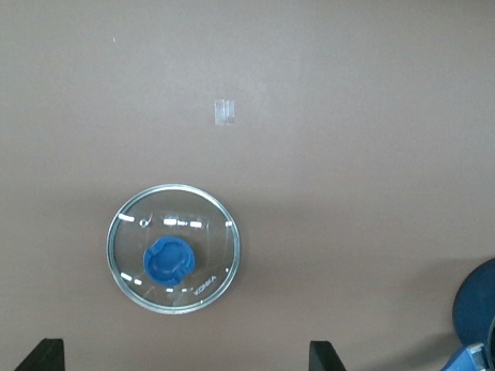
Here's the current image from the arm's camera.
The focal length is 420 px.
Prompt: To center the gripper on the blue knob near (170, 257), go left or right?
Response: It's left for the blue knob near (170, 257).

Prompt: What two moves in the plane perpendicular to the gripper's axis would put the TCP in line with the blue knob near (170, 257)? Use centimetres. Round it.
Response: You'd move 4 cm left and 4 cm down.

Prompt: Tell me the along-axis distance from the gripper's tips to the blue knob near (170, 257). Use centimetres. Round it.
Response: 33 cm forward.

